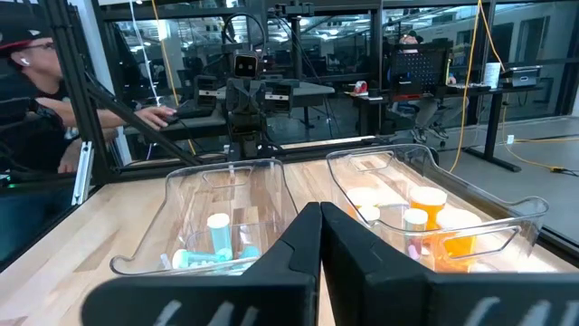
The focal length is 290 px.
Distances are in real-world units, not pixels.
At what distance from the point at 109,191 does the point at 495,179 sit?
2852 millimetres

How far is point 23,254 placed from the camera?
0.44m

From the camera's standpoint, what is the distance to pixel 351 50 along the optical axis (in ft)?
11.73

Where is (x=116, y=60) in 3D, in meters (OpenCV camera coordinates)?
(-2.112, -1.193, 3.411)

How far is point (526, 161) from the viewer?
2.85m

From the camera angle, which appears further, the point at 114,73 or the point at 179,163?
the point at 114,73

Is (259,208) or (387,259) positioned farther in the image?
(259,208)

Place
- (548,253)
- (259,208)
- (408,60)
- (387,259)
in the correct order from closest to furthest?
1. (387,259)
2. (548,253)
3. (259,208)
4. (408,60)

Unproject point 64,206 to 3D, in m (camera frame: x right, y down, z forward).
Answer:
(-0.491, 0.094, 0.615)

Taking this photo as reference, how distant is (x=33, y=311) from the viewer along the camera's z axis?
1.083 feet

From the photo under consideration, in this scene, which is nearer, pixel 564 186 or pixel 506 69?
pixel 564 186

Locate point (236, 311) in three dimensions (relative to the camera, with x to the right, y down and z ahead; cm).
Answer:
(-0.7, 1.8, 3.6)

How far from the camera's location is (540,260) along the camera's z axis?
358 millimetres

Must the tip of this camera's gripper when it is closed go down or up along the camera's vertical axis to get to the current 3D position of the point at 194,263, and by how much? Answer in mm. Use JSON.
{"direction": "down", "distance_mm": 108}

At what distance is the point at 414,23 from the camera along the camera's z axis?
351.7cm

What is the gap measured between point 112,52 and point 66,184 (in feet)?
11.04

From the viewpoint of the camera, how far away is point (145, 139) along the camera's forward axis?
0.83m

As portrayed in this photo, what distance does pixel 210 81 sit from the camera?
572 mm

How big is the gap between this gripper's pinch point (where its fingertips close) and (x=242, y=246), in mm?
348

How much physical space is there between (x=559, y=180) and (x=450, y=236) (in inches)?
115.79

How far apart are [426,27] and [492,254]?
3.89 metres

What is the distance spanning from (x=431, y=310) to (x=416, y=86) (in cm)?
254.7

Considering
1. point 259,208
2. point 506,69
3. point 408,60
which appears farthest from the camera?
point 506,69

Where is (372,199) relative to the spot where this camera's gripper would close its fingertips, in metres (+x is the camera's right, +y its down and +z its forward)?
(0.093, 0.033, 0.293)

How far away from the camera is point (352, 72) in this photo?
11.945 ft

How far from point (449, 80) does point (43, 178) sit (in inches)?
106.60

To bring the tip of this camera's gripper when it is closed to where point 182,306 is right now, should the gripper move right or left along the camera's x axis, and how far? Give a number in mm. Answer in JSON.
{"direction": "left", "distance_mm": 25}
